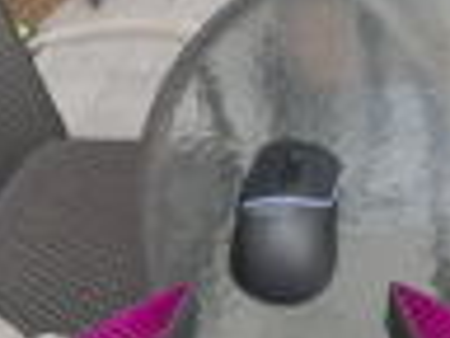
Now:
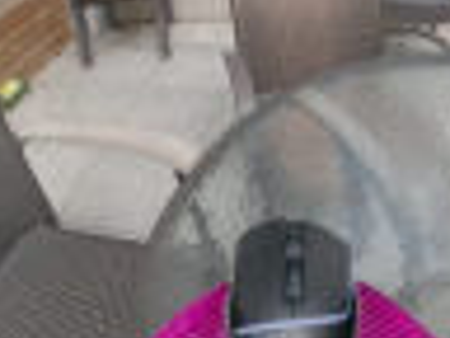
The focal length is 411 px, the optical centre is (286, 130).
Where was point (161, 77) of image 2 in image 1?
[171, 11]
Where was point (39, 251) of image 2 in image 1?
[49, 163]
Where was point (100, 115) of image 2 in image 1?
[110, 50]
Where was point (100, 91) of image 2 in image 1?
[109, 29]
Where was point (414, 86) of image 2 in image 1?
out of view
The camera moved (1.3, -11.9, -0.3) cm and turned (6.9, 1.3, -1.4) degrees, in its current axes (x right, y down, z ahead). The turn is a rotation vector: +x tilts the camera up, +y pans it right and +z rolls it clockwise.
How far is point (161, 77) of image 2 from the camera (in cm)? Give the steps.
Match in image 1: (171, 11)
Lens distortion: too large to triangulate
Depth ≈ 224.3 cm
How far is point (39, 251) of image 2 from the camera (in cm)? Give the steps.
Match in image 1: (49, 163)
Lens distortion: too large to triangulate
Depth ≈ 78.5 cm
